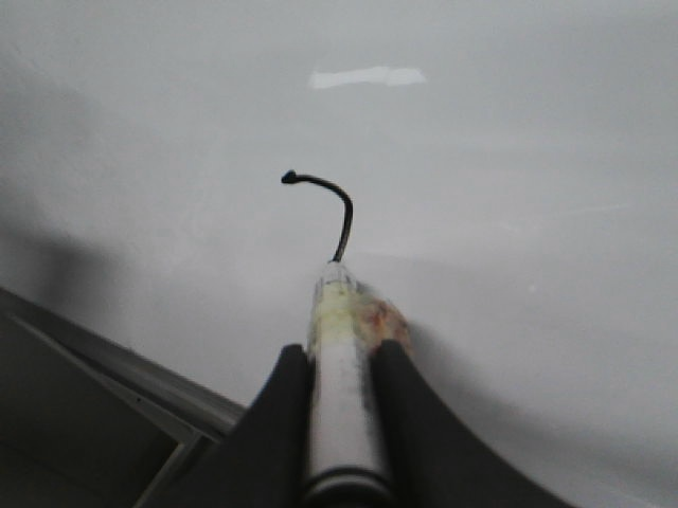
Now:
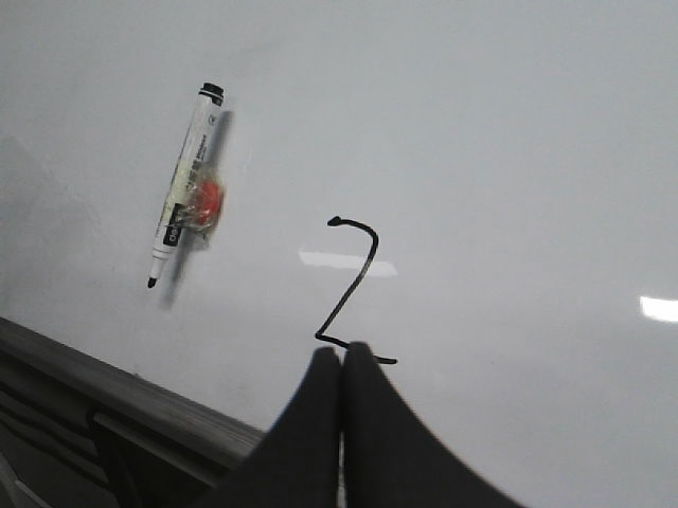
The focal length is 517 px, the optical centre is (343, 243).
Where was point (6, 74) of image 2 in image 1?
out of view
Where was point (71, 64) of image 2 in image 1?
out of view
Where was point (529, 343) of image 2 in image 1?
[576, 331]
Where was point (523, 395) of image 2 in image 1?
[572, 396]
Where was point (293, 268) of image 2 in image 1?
[243, 225]
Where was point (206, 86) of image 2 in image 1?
out of view
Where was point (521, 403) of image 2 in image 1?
[570, 406]
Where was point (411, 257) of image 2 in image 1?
[391, 209]
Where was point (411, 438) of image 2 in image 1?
on the gripper
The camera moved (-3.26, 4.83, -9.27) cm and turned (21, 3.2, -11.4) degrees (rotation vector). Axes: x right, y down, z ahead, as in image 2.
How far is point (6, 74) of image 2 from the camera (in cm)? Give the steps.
Match in image 1: out of view, so can't triangulate
Depth by eye: about 57.1 cm
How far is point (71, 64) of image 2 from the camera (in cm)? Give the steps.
Match in image 1: out of view, so can't triangulate
Depth by eye: about 49.7 cm
